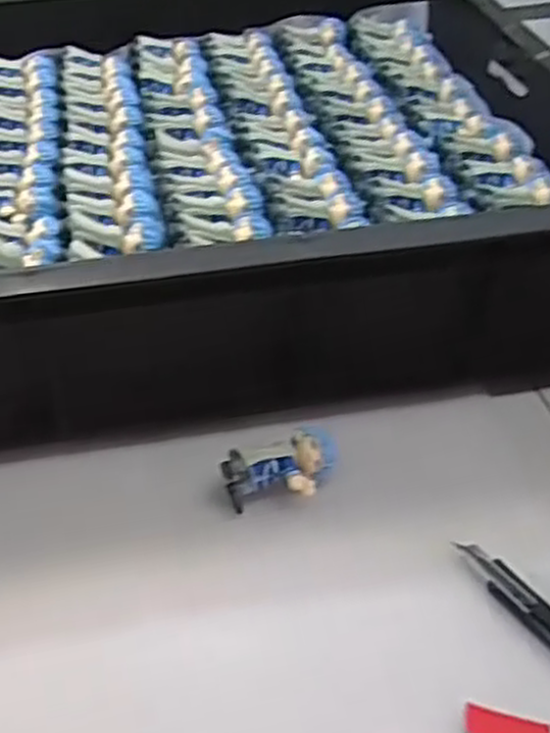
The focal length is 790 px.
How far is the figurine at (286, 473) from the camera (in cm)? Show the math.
Edge pixels: (224, 485), (335, 453)
Real span ≈ 6.2 cm
Span in pixels = sqrt((335 - 224)^2 + (485 - 453)^2) = 116 px
Depth = focal length * real span / span in pixels = 790 * 6.2 / 116 = 42.2 cm
